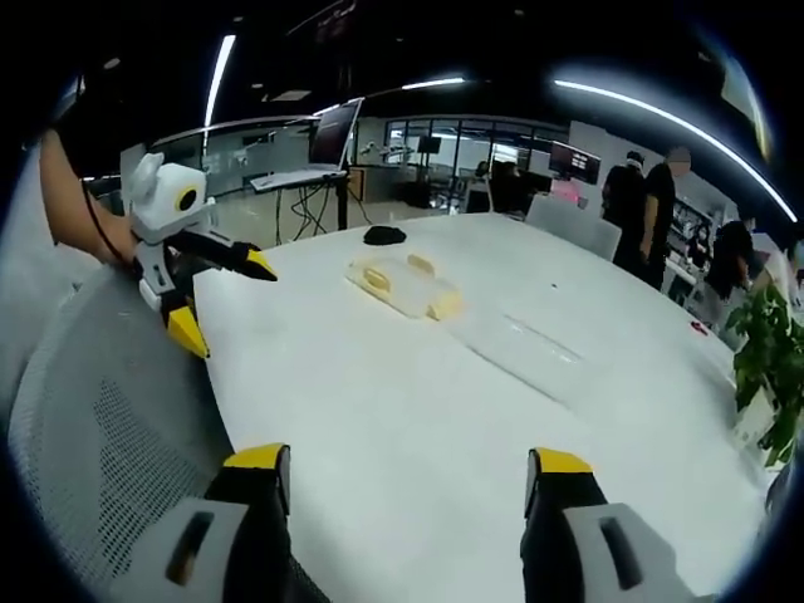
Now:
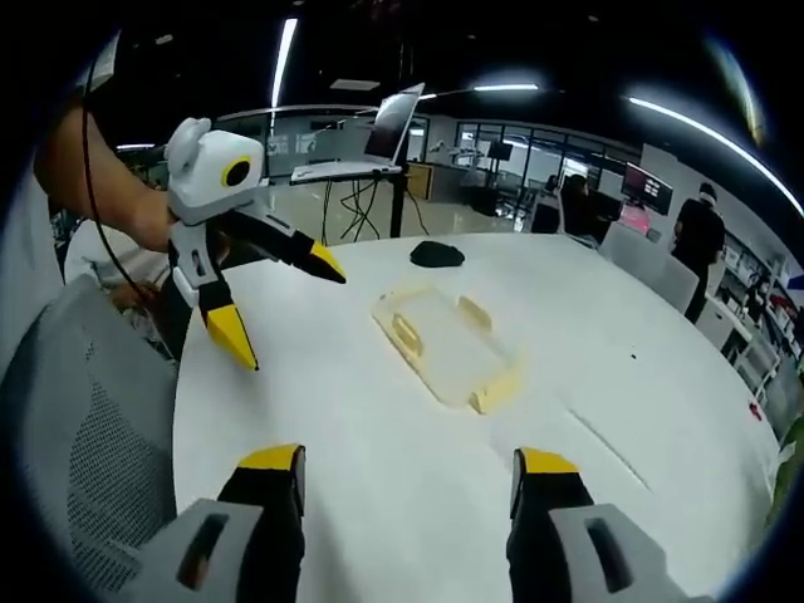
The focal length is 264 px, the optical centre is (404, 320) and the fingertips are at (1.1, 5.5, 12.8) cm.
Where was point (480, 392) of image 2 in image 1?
[435, 307]
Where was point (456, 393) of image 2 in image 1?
[417, 310]
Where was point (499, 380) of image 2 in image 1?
[447, 297]
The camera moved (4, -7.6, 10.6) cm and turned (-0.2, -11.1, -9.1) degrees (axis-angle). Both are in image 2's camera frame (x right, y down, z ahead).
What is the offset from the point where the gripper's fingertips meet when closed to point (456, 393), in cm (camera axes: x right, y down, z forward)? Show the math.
Match in image 1: (417, 310)
Lens distortion: small
With the camera's turn undone = (417, 310) rotated by (0.2, 11.1, 9.1) degrees = (471, 315)
Parallax in y = 315 - 393 = -78 px
Pixels from centre = 315 - 320 = -5 px
Depth = (focal length * move down - pixels from centre * move ahead) / parallax = (264 * (-7.6) - (-5) * 10.6) / (-78) = (-2006.4 - (-53)) / (-78) = -1953.4 / (-78) = 25.0 cm
Right of the camera ≈ 5.2 cm
Down from the camera ≈ 7.2 cm
Offset = (right, down, depth) - fingertips = (5.2, 7.2, 25.0) - (1.1, 5.5, 12.8) = (4.1, 1.7, 12.2) cm
Between the fingers? no
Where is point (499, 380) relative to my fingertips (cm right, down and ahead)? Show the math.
Match in image 1: (447, 297)
Lens distortion: too large to triangulate
Depth ≈ 25.5 cm
Right of the camera ≈ 9.8 cm
Down from the camera ≈ 6.1 cm
Offset = (right, down, depth) - fingertips = (9.8, 6.1, 25.5) - (1.1, 5.5, 12.8) = (8.7, 0.6, 12.7) cm
Between the fingers? no
